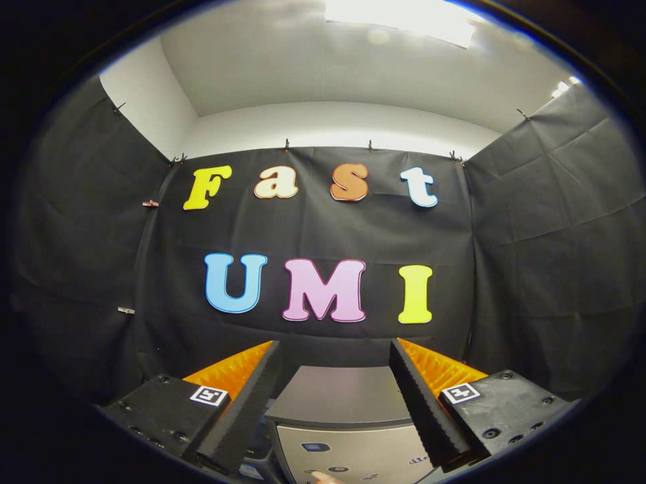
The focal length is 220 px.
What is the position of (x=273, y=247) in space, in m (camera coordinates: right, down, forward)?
(-0.228, 0.025, 0.998)

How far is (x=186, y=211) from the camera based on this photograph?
1103 millimetres

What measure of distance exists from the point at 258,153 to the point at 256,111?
1214 mm

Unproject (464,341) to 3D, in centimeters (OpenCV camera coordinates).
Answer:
(66.2, 53.4, 78.1)

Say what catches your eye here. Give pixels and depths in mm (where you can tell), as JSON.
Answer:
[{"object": "small square marker", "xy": [209, 396]}, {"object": "lighter control panel", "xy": [349, 457]}, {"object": "white wall", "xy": [332, 128], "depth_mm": 1687}, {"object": "bright ceiling light", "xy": [402, 17]}, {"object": "washing machine", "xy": [341, 429]}]

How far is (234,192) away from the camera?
112.6 cm

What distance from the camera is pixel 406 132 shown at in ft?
5.39

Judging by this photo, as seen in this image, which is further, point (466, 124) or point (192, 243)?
point (466, 124)

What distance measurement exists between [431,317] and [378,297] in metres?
0.27

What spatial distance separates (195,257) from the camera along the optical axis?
998 mm

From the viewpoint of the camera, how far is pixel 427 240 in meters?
0.97

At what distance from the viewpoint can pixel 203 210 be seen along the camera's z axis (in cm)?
109.5

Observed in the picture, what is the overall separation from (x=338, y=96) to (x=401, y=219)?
1.84 m

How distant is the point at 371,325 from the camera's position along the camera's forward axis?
0.85m

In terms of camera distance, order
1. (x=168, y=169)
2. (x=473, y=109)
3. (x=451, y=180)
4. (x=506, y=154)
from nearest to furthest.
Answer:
(x=506, y=154)
(x=451, y=180)
(x=168, y=169)
(x=473, y=109)

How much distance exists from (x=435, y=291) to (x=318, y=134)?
161.6 centimetres

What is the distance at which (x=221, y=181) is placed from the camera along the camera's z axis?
1164 millimetres

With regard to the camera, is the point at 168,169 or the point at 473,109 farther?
the point at 473,109
